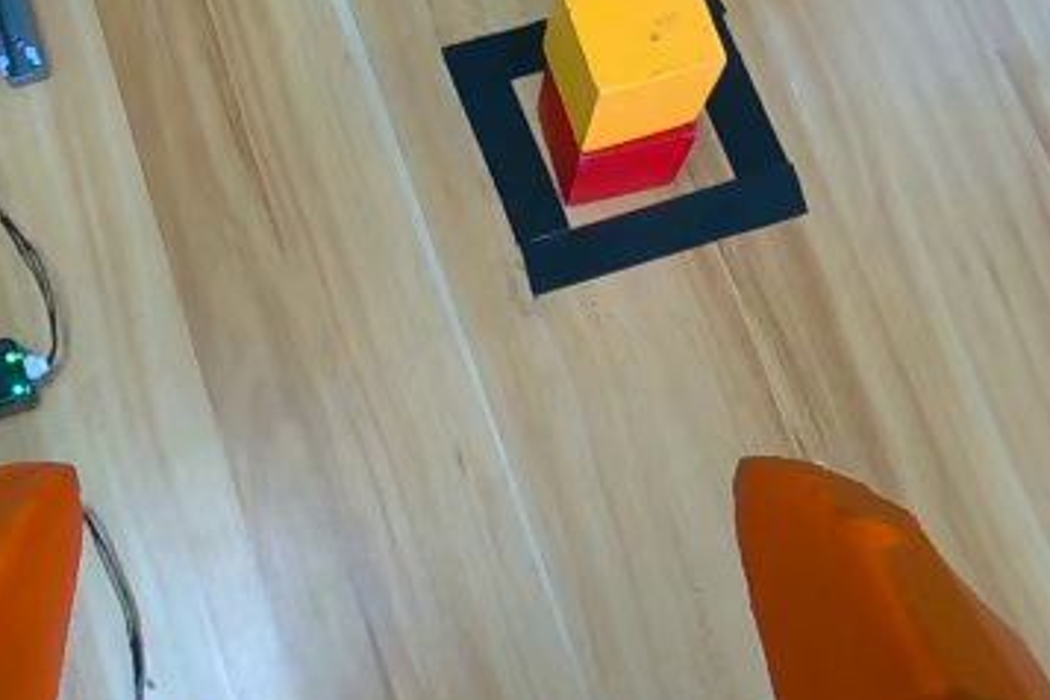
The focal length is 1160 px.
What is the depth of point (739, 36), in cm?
42.2
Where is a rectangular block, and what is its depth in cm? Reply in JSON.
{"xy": [630, 169], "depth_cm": 39.1}
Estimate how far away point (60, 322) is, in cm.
41.1
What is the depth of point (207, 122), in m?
0.425
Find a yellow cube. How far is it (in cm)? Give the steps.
Pixel: (636, 51)
Opposite edges: (554, 75), (713, 22)
Span in pixels = √((713 − 554)² + (75 − 22)²) = 168 px
Physical span ≈ 5.0 cm
Depth = focal length × physical span / span in pixels = 1160 × 5.0 / 168 = 34.5 cm
